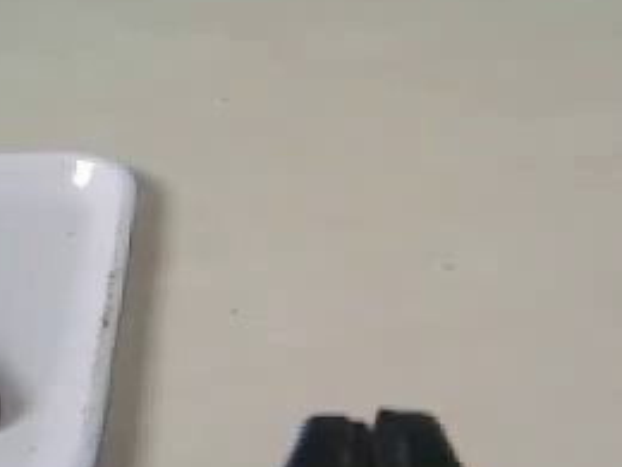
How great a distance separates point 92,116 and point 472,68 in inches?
6.92

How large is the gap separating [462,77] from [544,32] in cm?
6.5

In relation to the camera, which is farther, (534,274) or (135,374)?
(534,274)

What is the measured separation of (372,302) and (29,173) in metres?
0.15

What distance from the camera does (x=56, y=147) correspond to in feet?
1.64

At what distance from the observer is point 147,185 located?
1.558ft

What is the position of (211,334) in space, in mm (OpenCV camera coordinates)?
(-33, 34, 402)

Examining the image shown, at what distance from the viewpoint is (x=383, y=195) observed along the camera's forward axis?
466 mm

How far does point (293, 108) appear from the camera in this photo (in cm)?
52.1

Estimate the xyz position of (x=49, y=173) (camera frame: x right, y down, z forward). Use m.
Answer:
(-0.103, -0.024, 0.472)

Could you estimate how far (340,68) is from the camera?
1.807ft

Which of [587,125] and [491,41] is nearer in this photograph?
[587,125]

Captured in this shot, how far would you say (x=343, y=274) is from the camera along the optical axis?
0.43m

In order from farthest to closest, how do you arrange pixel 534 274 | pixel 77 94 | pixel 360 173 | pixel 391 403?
1. pixel 77 94
2. pixel 360 173
3. pixel 534 274
4. pixel 391 403

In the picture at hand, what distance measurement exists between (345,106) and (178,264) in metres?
0.13

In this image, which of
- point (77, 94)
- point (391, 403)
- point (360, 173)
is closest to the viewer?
point (391, 403)

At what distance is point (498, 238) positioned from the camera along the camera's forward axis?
0.44 m

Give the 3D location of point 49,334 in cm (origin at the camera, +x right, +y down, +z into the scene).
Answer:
(-8.7, 3.3, 40.2)

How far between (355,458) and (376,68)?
0.46m

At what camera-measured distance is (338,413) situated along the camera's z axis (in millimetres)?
371

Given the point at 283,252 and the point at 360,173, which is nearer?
the point at 283,252

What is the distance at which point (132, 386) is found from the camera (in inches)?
15.07

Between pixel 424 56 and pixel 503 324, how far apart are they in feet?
0.64
